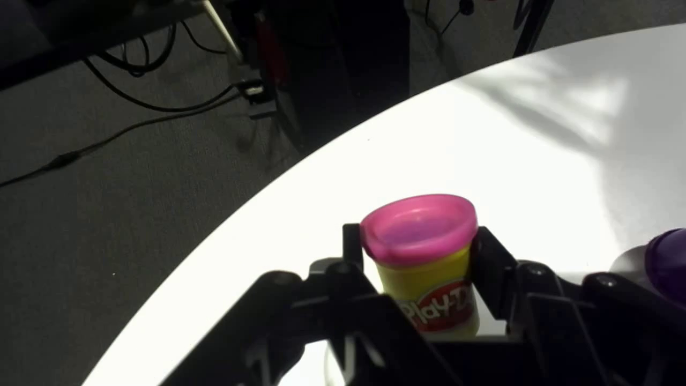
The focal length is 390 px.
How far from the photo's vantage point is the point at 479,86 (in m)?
0.28

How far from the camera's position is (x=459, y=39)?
1182 millimetres

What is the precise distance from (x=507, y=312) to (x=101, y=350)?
1176 mm

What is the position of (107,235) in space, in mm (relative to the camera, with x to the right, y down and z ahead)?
(-668, 111, 1108)

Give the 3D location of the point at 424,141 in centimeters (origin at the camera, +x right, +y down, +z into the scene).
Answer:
(5.7, -3.9, 28.0)

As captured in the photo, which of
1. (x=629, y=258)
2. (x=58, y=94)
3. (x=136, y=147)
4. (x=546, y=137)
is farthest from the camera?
(x=58, y=94)

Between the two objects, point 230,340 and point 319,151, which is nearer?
point 230,340

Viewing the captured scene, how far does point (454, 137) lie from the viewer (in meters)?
0.28

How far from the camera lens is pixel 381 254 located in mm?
145

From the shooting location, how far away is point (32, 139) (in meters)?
1.25

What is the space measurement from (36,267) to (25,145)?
16.37 inches

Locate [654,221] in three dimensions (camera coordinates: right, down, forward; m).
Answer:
(0.188, 0.016, 0.239)

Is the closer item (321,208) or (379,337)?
(379,337)

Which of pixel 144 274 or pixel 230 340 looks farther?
pixel 144 274

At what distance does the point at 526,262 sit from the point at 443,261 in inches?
1.06

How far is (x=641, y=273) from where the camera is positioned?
232 millimetres

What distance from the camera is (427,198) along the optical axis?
0.566 feet

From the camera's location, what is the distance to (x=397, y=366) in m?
0.08

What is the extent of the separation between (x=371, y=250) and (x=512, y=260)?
49 mm

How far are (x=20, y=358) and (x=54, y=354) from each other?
0.10 meters

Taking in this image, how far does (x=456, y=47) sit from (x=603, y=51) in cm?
97.4

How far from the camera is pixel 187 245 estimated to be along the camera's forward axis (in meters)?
1.06

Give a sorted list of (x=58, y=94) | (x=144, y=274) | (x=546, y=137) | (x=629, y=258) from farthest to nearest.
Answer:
(x=58, y=94), (x=144, y=274), (x=546, y=137), (x=629, y=258)
